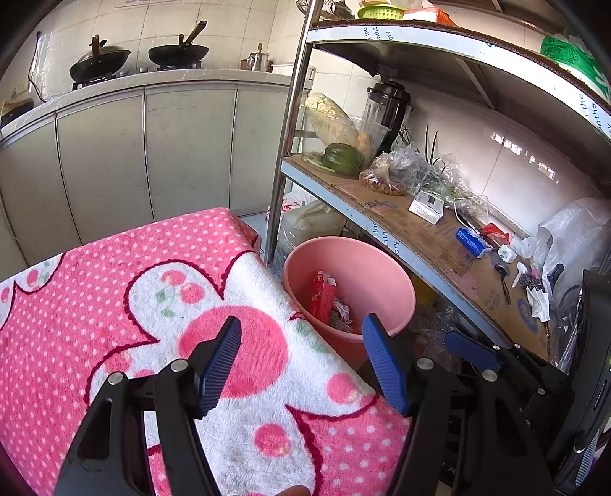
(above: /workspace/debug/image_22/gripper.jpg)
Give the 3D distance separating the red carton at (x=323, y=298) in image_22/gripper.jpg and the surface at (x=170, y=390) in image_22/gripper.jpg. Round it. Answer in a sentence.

It's about 42 centimetres.

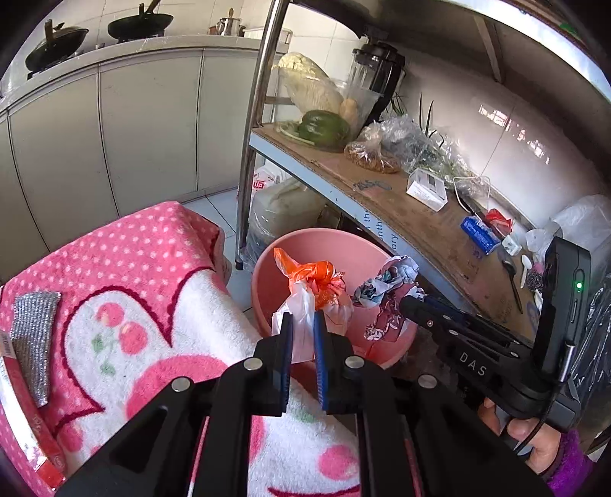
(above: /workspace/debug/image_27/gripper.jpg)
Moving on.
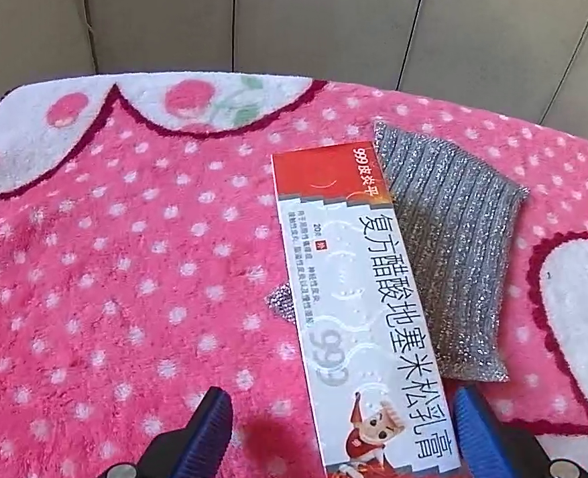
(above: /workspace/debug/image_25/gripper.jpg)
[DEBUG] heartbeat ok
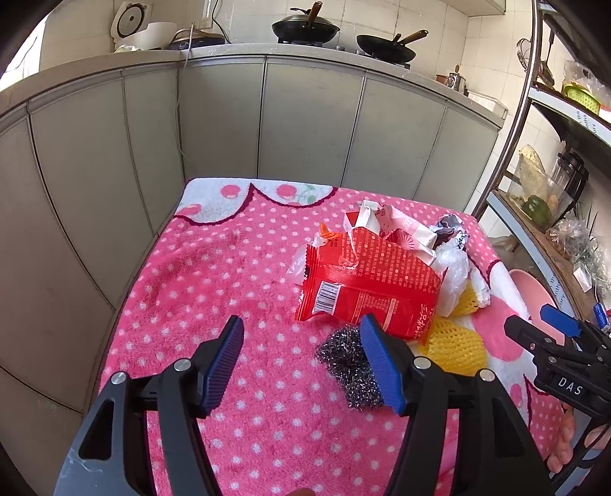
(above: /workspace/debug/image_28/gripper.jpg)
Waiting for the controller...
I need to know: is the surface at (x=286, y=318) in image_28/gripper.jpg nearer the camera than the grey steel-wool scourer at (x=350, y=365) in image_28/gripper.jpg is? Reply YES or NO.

NO

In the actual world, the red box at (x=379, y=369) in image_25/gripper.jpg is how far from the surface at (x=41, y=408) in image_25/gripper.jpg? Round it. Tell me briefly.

12 centimetres or so.

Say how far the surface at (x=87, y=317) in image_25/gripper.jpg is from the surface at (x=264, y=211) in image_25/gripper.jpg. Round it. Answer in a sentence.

My estimate is 9 centimetres.

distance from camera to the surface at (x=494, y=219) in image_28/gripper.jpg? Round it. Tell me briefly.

About 89 centimetres from the camera.

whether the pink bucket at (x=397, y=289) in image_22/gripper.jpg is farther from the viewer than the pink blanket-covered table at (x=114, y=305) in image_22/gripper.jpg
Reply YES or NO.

YES

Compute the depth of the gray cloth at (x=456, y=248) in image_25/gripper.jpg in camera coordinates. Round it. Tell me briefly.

17 centimetres.

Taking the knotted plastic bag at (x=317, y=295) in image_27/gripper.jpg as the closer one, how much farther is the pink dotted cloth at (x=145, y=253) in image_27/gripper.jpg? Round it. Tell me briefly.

by 7 centimetres

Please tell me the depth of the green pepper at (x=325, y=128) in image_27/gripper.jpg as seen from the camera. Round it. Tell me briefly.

Looks like 42 centimetres.

